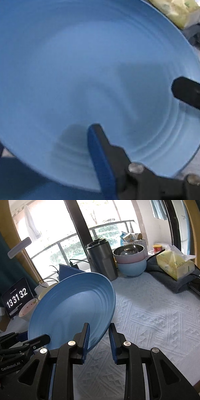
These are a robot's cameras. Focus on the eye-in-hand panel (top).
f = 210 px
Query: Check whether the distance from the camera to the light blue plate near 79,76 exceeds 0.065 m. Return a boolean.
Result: true
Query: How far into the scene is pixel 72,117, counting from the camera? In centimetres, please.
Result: 13.9 cm
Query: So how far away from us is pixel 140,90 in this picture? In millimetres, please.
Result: 172 mm
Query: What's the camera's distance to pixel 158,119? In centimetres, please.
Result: 15.9 cm
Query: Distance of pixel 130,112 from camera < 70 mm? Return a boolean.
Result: false
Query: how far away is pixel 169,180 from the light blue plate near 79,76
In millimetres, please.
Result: 103 mm
